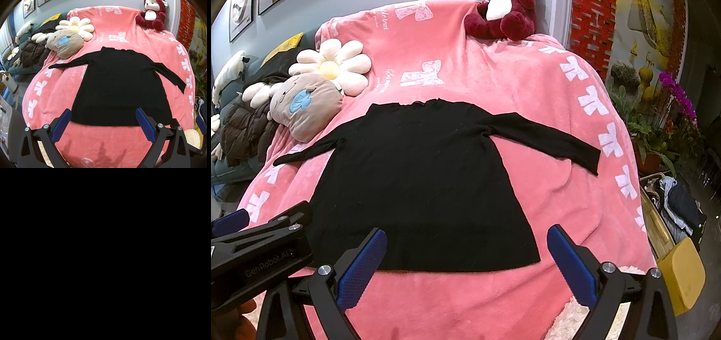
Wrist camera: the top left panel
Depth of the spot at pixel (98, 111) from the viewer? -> 265 mm
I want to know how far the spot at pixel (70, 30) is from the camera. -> 603 mm
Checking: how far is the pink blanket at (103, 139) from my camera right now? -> 215 mm
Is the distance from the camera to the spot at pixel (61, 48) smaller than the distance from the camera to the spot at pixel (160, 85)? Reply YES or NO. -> NO
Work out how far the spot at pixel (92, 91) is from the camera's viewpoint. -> 312 mm
